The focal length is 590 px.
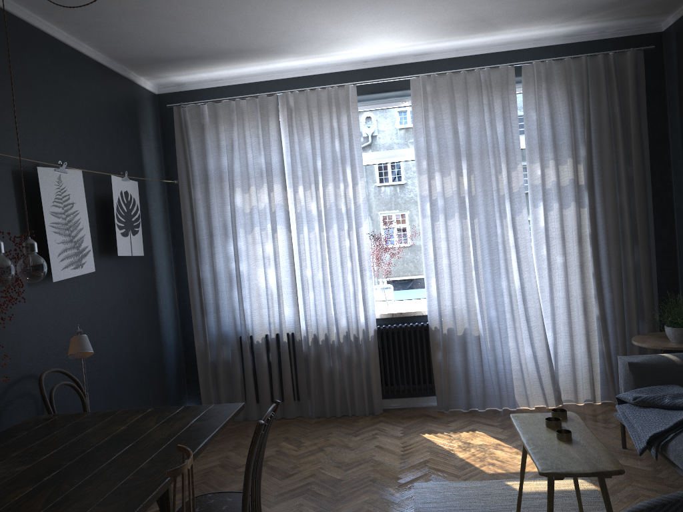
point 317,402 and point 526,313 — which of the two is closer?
point 526,313

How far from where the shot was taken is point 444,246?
489cm

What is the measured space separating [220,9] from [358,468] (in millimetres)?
3059

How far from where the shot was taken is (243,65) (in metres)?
4.85

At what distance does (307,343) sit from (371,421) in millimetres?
837

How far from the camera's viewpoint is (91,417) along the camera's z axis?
115 inches

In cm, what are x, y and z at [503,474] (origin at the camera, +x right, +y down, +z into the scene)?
(98, 126, 357)

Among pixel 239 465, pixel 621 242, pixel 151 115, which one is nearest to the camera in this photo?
pixel 239 465

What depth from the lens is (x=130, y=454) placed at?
2.32m

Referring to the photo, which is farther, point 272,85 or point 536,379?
point 272,85

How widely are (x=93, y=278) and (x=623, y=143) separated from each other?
4.08 metres

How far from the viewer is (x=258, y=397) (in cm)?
516

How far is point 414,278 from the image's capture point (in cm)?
531

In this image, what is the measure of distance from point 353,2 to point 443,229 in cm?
193

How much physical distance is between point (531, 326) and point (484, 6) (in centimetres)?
244

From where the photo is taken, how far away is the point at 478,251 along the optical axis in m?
4.81

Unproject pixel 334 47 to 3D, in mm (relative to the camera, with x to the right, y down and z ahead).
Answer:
(-54, -1700, 4602)

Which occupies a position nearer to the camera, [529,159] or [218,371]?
[529,159]

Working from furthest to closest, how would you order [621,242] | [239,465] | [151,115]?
[151,115], [621,242], [239,465]

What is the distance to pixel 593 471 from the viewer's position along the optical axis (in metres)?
2.21

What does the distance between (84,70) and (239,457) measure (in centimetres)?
294

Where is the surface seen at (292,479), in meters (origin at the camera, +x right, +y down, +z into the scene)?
(-0.31, 1.37, 3.77)

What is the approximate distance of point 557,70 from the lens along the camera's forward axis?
472 cm
